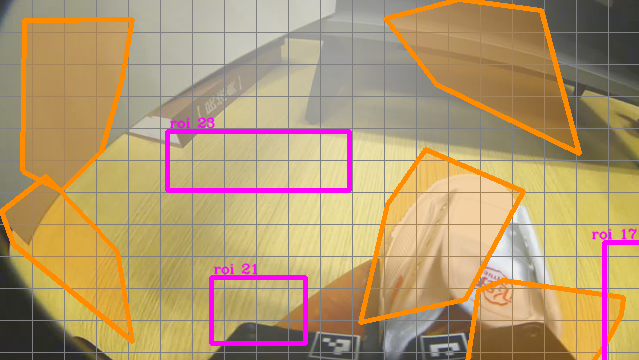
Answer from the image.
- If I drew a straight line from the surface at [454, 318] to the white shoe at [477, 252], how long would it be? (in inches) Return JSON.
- {"value_in": 1.7}
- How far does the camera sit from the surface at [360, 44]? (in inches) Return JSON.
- {"value_in": 9.4}
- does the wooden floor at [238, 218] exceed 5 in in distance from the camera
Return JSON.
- {"value": true}
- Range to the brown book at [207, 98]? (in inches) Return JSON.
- {"value_in": 11.7}
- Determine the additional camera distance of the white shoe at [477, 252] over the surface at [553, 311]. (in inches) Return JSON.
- {"value_in": 1.6}
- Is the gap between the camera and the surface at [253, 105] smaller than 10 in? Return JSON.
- {"value": false}
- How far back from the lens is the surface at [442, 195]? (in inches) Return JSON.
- {"value_in": 6.2}
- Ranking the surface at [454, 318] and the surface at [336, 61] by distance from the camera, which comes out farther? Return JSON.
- {"value": "surface at [336, 61]"}
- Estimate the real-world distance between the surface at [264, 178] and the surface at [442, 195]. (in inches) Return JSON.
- {"value_in": 5.7}
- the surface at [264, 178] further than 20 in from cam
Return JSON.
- {"value": false}
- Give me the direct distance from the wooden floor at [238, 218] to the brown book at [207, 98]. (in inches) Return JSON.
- {"value_in": 7.0}
